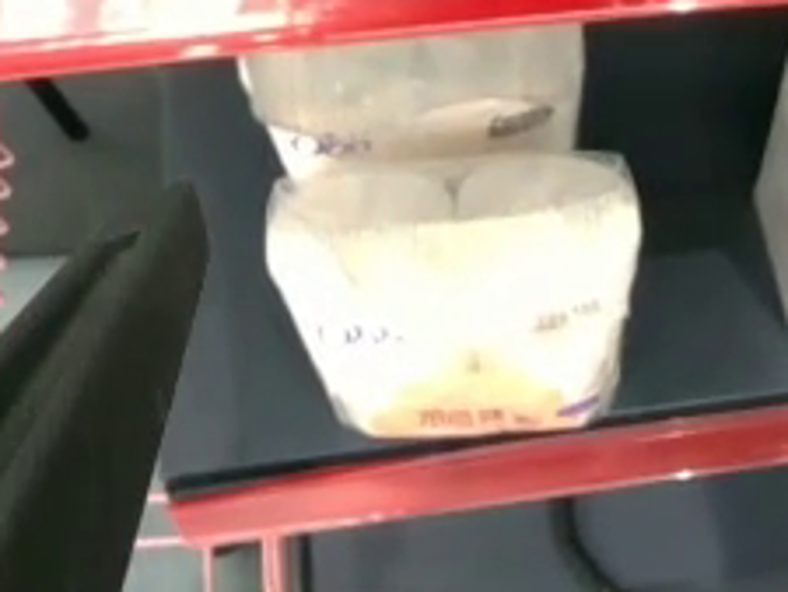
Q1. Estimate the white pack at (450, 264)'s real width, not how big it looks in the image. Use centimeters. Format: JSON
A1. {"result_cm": 15}

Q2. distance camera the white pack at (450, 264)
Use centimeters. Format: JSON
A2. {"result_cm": 50}

